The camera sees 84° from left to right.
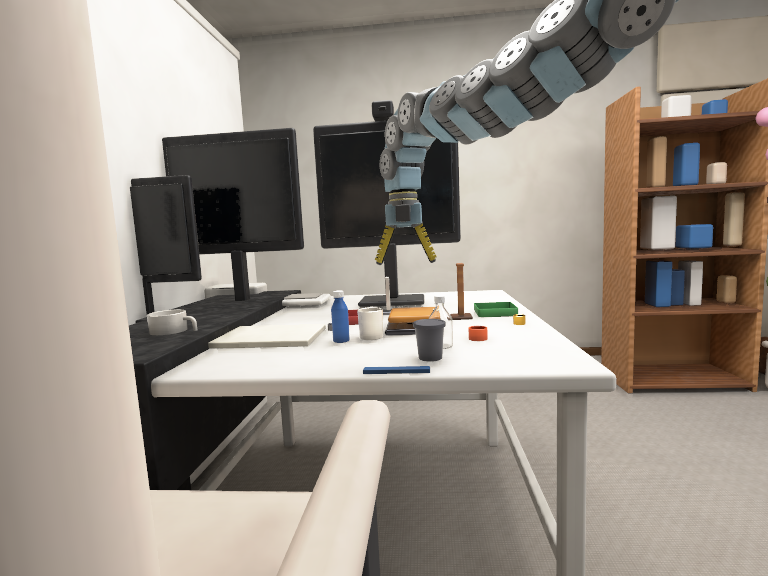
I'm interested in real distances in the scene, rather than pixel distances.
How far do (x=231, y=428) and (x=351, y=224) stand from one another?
2.789 feet

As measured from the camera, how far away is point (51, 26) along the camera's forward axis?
174 millimetres

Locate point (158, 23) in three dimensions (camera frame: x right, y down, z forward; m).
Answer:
(-0.912, -1.070, 1.712)

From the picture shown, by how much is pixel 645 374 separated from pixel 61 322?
10.459 feet

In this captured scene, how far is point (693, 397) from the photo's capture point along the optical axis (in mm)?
2478

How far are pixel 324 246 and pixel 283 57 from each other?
7.748ft

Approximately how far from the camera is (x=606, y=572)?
1268 mm

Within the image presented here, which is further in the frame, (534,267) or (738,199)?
(534,267)

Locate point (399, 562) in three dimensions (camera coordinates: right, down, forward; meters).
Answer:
(0.049, 0.873, 1.346)

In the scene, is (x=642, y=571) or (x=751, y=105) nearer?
(x=642, y=571)

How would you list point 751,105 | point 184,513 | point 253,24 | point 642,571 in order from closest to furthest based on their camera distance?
point 184,513
point 642,571
point 751,105
point 253,24

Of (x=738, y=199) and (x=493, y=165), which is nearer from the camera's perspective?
(x=738, y=199)

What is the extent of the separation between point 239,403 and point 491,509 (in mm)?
1004

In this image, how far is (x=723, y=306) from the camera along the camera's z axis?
2546mm

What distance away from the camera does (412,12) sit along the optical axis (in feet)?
10.079

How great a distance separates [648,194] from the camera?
2631 mm

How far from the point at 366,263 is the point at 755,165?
254.6 cm

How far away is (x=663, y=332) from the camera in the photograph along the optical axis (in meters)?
2.881

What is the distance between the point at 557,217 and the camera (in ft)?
10.756

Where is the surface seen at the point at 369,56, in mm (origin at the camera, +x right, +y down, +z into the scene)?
(-111, -1780, 3252)

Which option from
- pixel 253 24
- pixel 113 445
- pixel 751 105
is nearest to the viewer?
pixel 113 445

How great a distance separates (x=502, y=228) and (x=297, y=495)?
2.910m

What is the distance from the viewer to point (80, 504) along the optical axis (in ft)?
0.604
